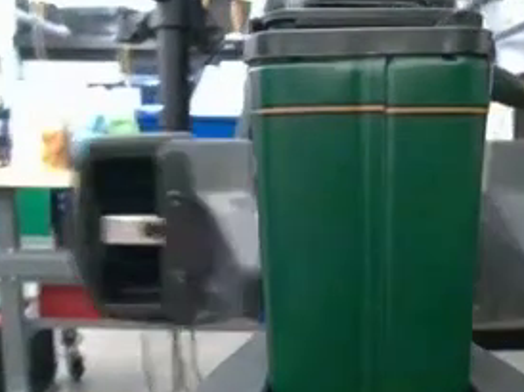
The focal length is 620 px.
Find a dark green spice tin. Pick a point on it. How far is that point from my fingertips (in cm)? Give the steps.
Where the fingertips would meet: at (351, 370), depth ≈ 11.0 cm
Dark green spice tin: at (368, 257), depth ≈ 7.9 cm
Ahead = object depth - fingertip depth = 7.9 - 11.0 = -3.1 cm
Right of the fingertips ≈ -0.1 cm
Down from the fingertips ≈ -2.0 cm
Straight-line distance = sqrt(ahead^2 + right^2 + down^2) = sqrt((-3.1)^2 + (-0.1)^2 + (-2.0)^2) = 3.7 cm
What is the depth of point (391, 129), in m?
0.077
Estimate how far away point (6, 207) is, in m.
2.226
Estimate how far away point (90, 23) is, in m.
4.242
